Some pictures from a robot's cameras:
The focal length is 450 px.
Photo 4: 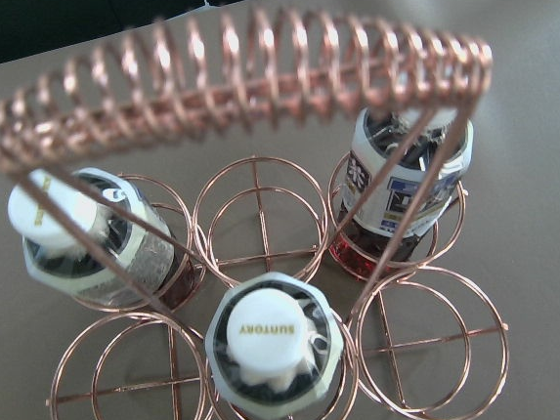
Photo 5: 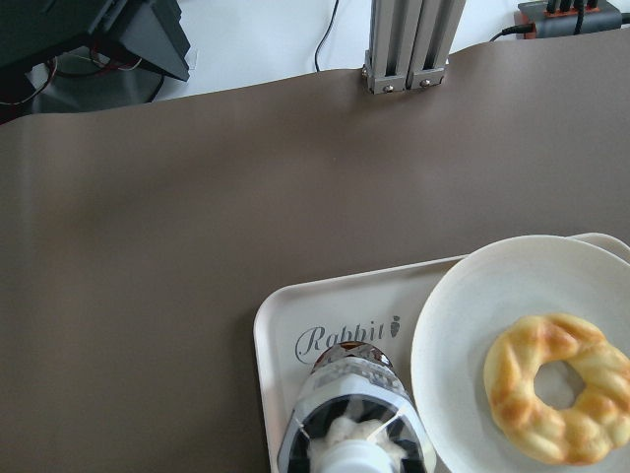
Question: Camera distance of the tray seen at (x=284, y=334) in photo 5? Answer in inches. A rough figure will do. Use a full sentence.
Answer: The distance from the camera to the tray seen at (x=284, y=334) in photo 5 comes out to 15 inches.

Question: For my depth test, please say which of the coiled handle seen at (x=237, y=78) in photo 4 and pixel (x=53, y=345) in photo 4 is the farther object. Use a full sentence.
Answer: Between the coiled handle seen at (x=237, y=78) in photo 4 and pixel (x=53, y=345) in photo 4, the greater distance from the camera belongs to pixel (x=53, y=345) in photo 4.

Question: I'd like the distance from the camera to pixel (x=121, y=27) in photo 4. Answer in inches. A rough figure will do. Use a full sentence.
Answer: The distance between the lens and pixel (x=121, y=27) in photo 4 is 21 inches.

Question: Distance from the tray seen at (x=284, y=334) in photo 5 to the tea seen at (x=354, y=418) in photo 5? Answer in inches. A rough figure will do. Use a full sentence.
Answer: The segment joining the tea seen at (x=354, y=418) in photo 5 and the tray seen at (x=284, y=334) in photo 5 has a length of 7 inches.

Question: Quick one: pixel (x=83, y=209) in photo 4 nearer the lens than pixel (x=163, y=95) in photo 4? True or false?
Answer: false

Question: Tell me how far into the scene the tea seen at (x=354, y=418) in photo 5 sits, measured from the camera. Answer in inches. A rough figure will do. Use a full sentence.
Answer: The depth of the tea seen at (x=354, y=418) in photo 5 is 8 inches.

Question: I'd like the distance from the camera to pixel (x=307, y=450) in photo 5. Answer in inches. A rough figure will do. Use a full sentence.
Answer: By my estimate, pixel (x=307, y=450) in photo 5 is 8 inches from the camera.

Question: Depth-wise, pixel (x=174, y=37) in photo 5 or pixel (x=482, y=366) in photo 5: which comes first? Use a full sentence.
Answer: Comparing pixel (x=174, y=37) in photo 5 with pixel (x=482, y=366) in photo 5, the nearer to the camera is pixel (x=482, y=366) in photo 5.

